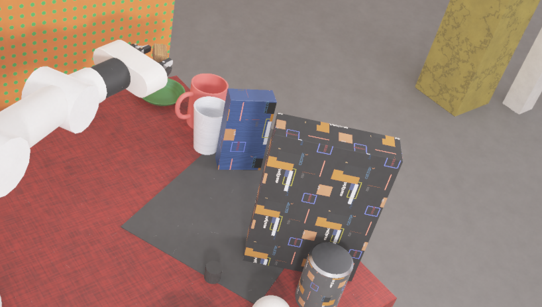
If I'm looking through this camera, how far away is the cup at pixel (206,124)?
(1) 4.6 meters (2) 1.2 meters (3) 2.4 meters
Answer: (2) 1.2 meters
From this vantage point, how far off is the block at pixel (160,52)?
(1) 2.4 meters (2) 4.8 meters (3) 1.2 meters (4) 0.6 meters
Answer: (3) 1.2 meters
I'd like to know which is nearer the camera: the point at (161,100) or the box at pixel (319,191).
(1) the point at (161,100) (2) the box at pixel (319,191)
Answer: (2) the box at pixel (319,191)
